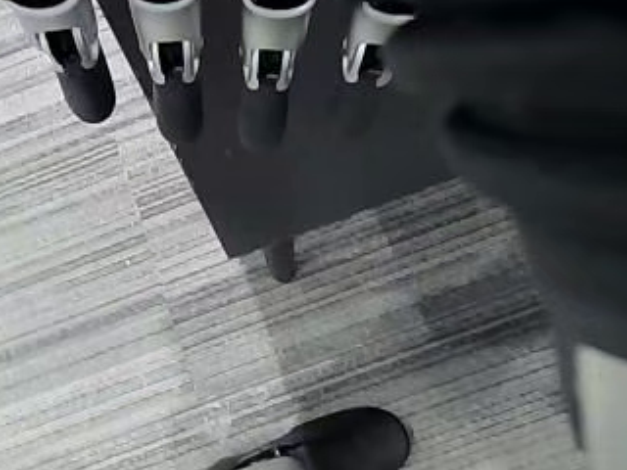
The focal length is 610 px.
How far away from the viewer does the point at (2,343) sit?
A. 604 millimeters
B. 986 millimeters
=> A.
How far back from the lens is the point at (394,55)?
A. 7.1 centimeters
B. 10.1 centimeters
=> A.
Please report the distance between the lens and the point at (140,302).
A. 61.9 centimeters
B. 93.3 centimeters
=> A.
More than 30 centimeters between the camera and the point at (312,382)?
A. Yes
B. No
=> A.
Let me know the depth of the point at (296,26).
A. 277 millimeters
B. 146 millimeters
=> B.
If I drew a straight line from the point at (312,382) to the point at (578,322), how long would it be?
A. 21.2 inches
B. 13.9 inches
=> A.
